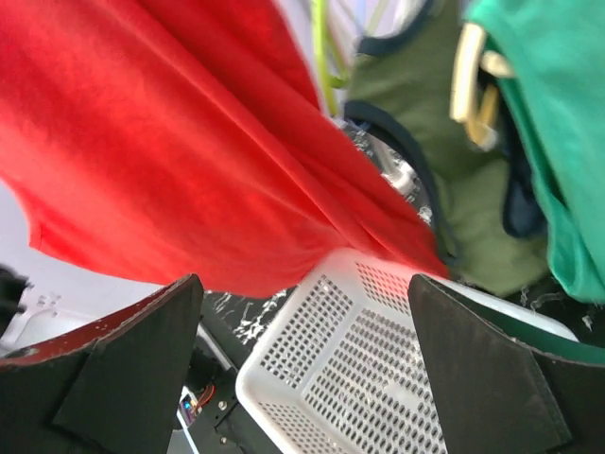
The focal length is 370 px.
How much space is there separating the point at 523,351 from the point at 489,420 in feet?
0.072

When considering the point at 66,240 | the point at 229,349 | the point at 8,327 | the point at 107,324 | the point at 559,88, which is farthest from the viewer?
the point at 229,349

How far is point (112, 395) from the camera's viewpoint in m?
0.081

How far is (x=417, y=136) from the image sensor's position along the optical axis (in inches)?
15.84

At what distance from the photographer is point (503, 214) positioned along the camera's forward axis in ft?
1.382

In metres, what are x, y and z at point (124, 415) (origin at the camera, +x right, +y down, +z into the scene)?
(-0.043, 0.043, 0.086)

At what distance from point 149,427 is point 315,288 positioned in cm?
47.0

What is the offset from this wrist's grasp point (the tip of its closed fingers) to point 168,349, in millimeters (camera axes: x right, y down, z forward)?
(-40, 17, -37)

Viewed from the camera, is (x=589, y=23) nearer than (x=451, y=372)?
No

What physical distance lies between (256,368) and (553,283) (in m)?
0.415

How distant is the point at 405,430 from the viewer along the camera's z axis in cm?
45.8

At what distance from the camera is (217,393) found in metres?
0.640

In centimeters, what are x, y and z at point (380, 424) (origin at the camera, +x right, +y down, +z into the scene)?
(9.7, 25.2, 47.9)

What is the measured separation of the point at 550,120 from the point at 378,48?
0.168m

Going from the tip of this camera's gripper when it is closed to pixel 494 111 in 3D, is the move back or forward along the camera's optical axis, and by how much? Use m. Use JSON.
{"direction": "forward", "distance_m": 0.120}

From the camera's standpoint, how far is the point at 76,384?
69mm

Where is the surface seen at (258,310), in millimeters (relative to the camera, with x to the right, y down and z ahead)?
(-94, 156, 728)

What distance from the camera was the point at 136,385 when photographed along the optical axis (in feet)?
0.303

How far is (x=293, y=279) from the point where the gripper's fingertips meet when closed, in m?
0.392

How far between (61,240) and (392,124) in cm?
35.6

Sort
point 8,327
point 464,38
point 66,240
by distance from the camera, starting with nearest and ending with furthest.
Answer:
point 464,38 → point 66,240 → point 8,327

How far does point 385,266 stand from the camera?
50.8 cm

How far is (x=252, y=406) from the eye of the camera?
475mm

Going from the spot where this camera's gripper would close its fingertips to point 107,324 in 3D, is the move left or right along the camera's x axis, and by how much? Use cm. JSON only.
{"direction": "left", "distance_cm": 4.6}

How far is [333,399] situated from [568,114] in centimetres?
44.9

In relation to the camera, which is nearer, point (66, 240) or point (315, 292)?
point (66, 240)

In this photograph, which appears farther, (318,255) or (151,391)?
(318,255)
